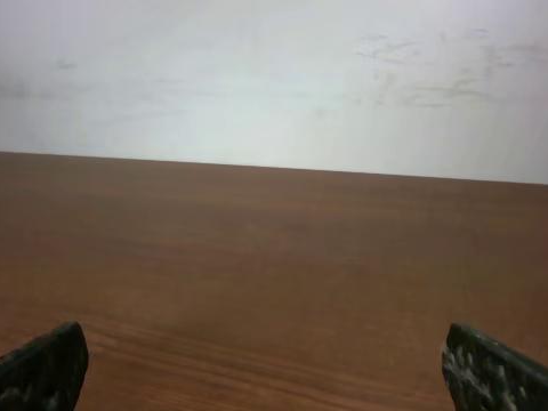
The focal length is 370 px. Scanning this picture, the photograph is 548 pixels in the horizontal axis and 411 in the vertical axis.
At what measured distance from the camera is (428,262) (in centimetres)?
40.8

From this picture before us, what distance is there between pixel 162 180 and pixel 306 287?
347mm

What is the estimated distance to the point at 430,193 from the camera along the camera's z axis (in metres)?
0.552

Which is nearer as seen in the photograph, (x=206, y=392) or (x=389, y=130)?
(x=206, y=392)

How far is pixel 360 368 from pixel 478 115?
430 millimetres

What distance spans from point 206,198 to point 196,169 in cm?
11.8

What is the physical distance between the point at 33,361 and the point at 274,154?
0.585 metres

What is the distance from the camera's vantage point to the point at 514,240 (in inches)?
17.33

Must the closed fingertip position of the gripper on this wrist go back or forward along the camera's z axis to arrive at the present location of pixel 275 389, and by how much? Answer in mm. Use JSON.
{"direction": "forward", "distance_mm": 182}

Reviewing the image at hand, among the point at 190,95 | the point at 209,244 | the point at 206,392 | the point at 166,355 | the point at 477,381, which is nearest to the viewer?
the point at 477,381

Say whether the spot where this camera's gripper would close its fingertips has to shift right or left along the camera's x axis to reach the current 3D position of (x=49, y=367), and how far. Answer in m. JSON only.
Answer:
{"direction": "left", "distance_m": 0.046}

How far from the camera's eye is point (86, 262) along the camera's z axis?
0.423 m

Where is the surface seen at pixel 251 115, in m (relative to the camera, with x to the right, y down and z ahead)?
(-0.037, -0.150, 0.619)

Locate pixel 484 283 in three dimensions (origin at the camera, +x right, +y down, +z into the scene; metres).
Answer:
(0.211, 0.078, 0.375)

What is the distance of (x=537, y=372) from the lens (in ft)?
0.219

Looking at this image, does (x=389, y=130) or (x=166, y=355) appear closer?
(x=166, y=355)

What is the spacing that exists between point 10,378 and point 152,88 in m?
0.635

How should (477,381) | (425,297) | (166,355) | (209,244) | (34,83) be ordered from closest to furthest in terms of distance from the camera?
(477,381) < (166,355) < (425,297) < (209,244) < (34,83)

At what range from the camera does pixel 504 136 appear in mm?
551

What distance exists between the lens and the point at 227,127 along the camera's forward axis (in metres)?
0.638

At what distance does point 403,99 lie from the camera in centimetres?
55.7

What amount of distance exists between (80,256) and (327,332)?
0.987 feet

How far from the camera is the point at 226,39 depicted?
0.569m

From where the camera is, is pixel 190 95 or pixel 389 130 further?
pixel 190 95

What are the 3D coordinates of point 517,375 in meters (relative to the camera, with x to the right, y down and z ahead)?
(0.045, 0.031, 0.069)

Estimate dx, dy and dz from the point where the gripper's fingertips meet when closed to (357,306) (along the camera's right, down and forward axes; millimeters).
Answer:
(81, 61, 256)

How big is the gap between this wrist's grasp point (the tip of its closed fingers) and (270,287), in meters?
0.287
